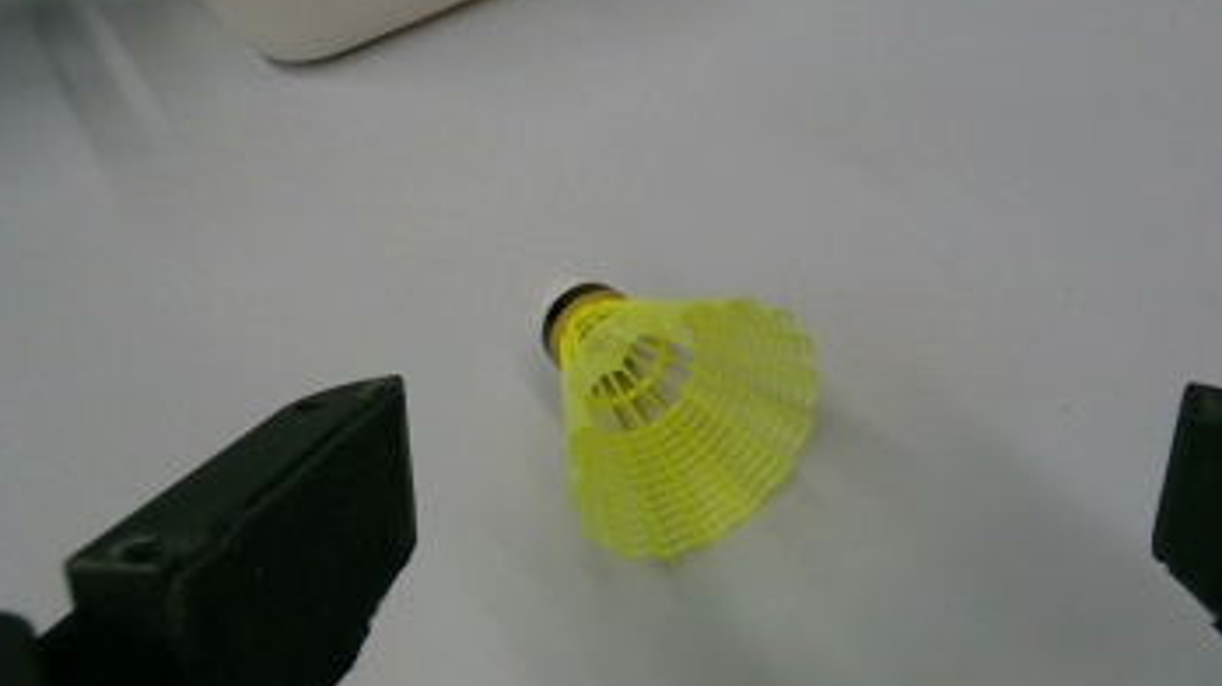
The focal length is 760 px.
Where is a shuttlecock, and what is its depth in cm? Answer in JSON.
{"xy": [684, 414], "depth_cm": 20.2}
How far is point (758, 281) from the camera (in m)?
0.234
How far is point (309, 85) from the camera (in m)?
0.327
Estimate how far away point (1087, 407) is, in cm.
19.7
